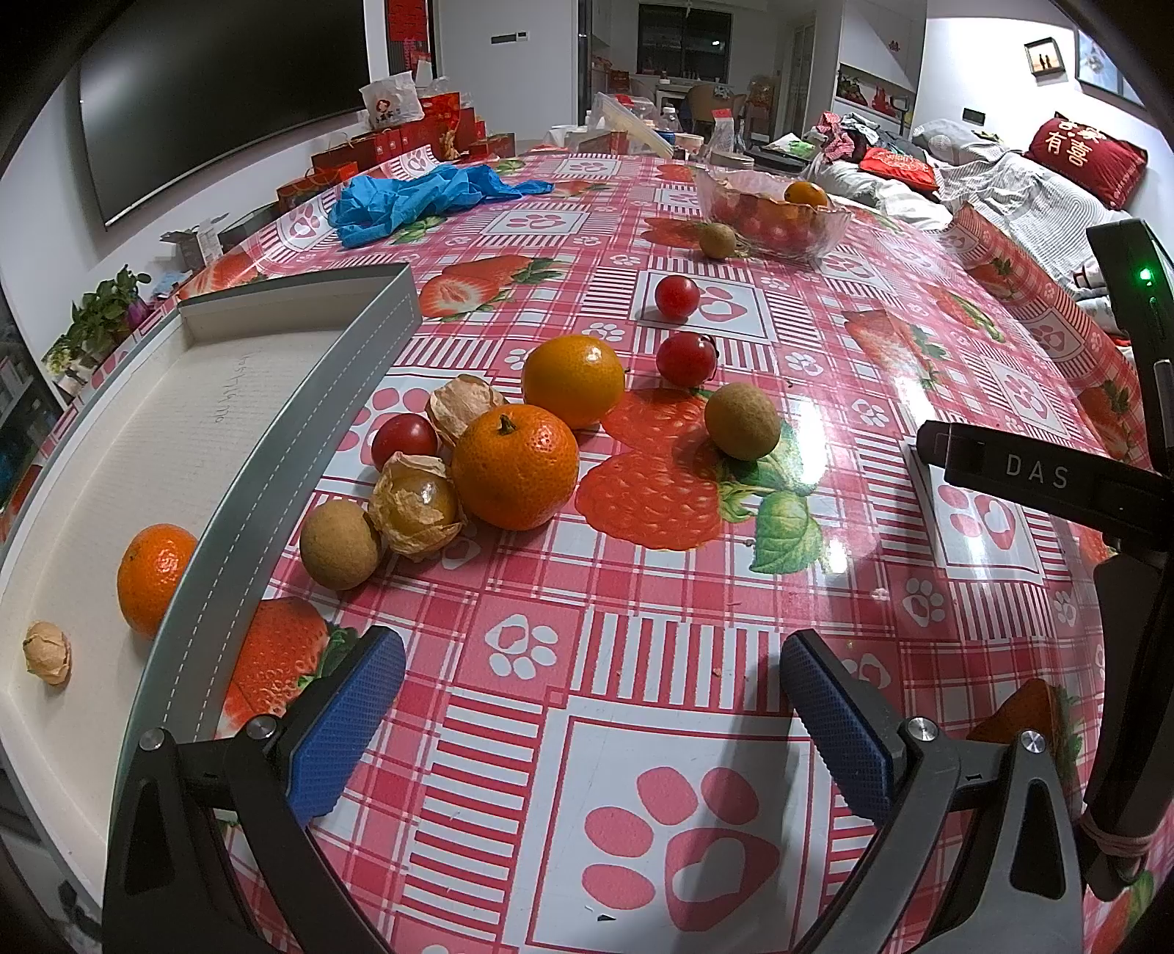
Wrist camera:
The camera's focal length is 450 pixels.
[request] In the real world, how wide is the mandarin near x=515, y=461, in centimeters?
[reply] approx. 3.5 cm
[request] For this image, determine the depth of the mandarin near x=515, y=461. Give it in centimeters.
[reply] approx. 11.8 cm
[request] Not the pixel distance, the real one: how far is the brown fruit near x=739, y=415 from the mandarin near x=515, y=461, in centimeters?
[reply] approx. 7.4 cm
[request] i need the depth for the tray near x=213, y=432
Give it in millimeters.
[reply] approx. 160 mm
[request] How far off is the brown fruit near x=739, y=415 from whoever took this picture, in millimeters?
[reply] approx. 140 mm
